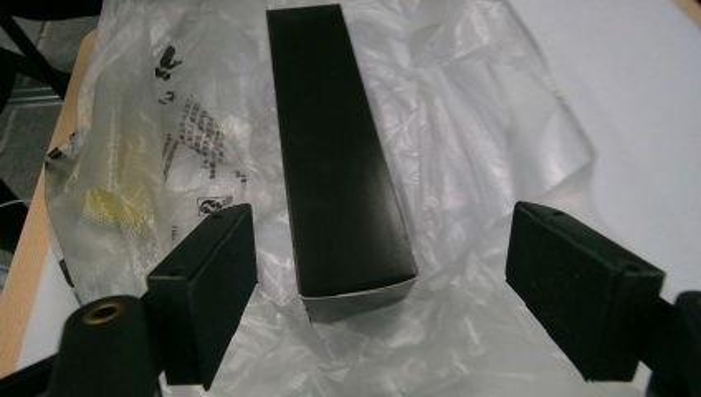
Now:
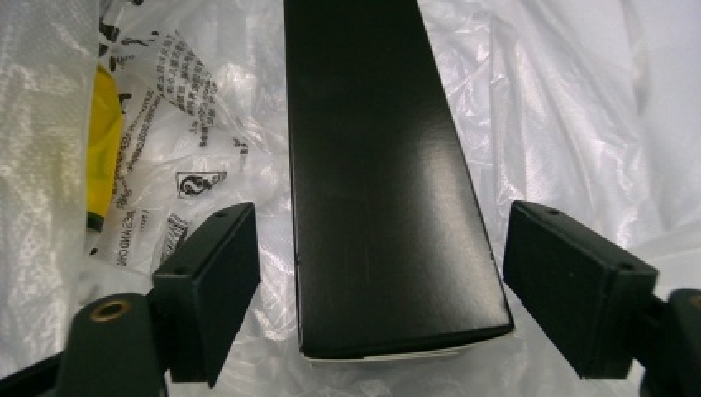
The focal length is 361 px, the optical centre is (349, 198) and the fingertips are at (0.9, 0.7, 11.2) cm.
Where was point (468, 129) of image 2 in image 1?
[406, 158]
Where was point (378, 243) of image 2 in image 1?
[342, 233]
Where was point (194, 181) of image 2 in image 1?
[209, 203]
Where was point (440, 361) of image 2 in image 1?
[386, 315]
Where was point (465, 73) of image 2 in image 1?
[402, 118]
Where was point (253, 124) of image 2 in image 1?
[250, 161]
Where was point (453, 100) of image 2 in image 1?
[395, 138]
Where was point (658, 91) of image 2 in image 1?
[520, 132]
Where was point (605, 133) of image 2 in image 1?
[495, 159]
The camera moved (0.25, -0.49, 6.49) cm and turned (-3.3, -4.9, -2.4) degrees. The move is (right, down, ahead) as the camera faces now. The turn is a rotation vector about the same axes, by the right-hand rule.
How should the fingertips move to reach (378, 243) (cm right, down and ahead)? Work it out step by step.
Match in image 1: (342, 233)
Lens distortion: small
Corrected for the turn = (342, 233) rotated by (3.3, 4.9, 2.4) degrees = (372, 212)
Shift in y = 212 - 243 = -31 px
Pixels from centre = 212 - 198 = 14 px
Depth = (focal length * move down - pixels from centre * move ahead) / shift = (361 * (-0.49) - 14 * 6.49) / (-31) = (-176.89 - 90.86) / (-31) = -267.75 / (-31) = 8.6 cm
Right of the camera = (x - centre x) * depth / focal length = (378 - 349) * 8.6 / 361 = 0.7 cm
Down from the camera = (y - centre y) * depth / focal length = (243 - 198) * 8.6 / 361 = 1.1 cm
From the fingertips = (right, down, depth) - fingertips = (0.7, 1.1, 8.6) - (0.9, 0.7, 11.2) = (-0.2, 0.4, -2.6) cm
Would the fingertips close on that exact spot? maybe
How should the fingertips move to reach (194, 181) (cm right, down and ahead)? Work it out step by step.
Match in image 1: (209, 203)
Lens distortion: small
Corrected for the turn = (209, 203) rotated by (3.3, 4.9, 2.4) degrees = (244, 177)
Shift in x = 244 - 194 = 50 px
Pixels from centre = 244 - 349 = -105 px
Depth = (focal length * move right - pixels from centre * move ahead) / shift = (361 * 0.25 - (-105) * 6.49) / 50 = (90.25 - (-681.45)) / 50 = 771.7 / 50 = 15.4 cm
Right of the camera = (x - centre x) * depth / focal length = (194 - 349) * 15.4 / 361 = -6.6 cm
Down from the camera = (y - centre y) * depth / focal length = (181 - 198) * 15.4 / 361 = -0.7 cm
From the fingertips = (right, down, depth) - fingertips = (-6.6, -0.7, 15.4) - (0.9, 0.7, 11.2) = (-7.5, -1.4, 4.2) cm
Would the fingertips close on that exact spot? no
